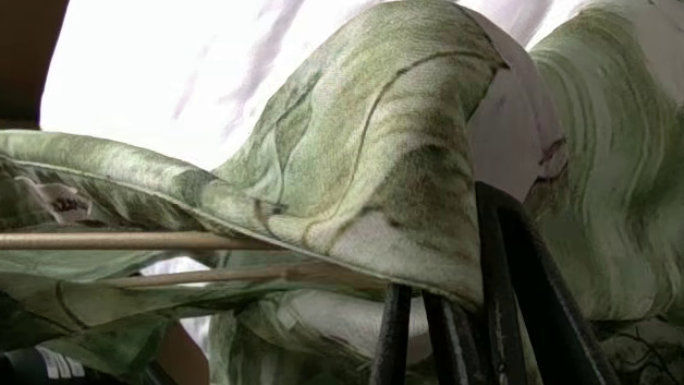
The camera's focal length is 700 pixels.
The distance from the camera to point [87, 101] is seventy-four centimetres.
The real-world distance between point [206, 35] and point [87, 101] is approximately eighteen centimetres.
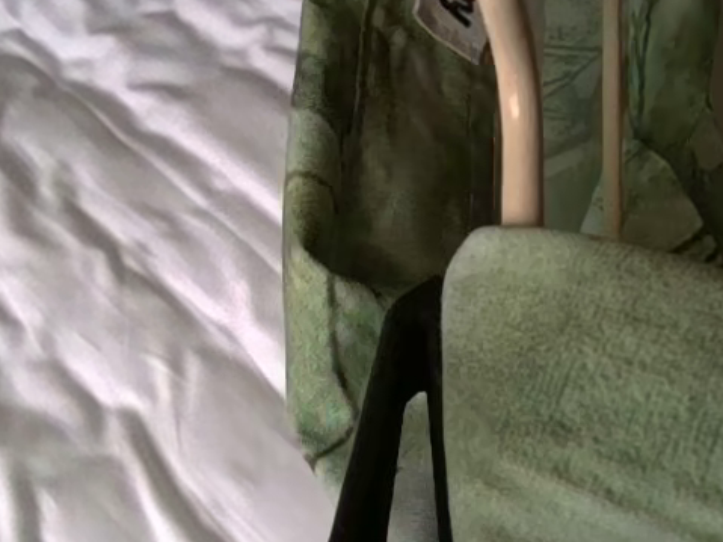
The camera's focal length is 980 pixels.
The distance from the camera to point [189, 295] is forty-nine centimetres.
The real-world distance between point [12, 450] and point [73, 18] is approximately twenty-seven centimetres.
